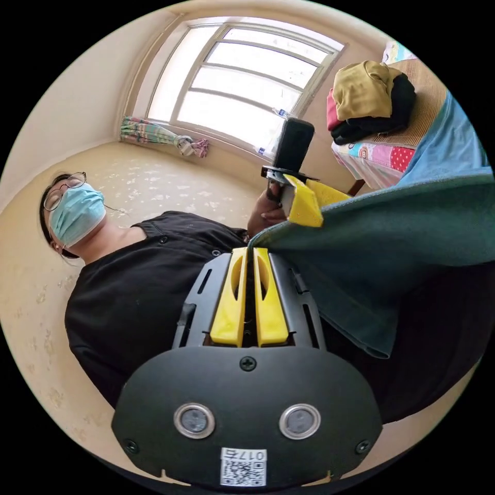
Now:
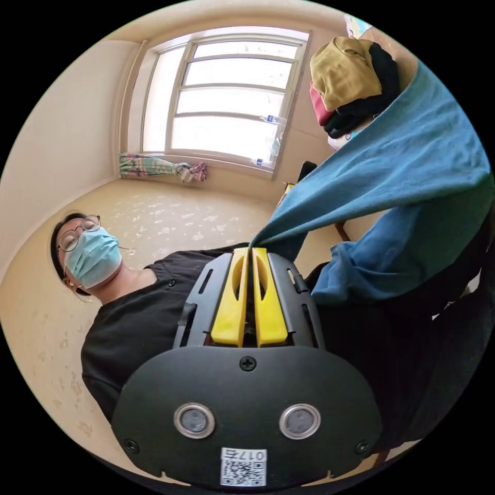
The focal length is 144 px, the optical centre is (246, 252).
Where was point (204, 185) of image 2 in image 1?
[202, 162]
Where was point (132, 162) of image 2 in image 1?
[135, 126]
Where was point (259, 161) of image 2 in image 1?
[261, 150]
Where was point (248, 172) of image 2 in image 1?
[248, 158]
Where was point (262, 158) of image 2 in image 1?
[265, 148]
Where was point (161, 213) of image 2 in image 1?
[157, 180]
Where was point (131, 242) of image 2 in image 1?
[123, 203]
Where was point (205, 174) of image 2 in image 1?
[206, 151]
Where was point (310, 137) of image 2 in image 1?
[315, 138]
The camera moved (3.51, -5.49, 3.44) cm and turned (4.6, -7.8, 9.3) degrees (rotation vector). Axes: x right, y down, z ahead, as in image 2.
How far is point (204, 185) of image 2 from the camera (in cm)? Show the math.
Same point in image 1: (202, 162)
Lens distortion: too large to triangulate
Depth ≈ 141.5 cm
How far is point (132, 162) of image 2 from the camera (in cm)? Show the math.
Same point in image 1: (135, 126)
Lens distortion: too large to triangulate
Depth ≈ 121.7 cm
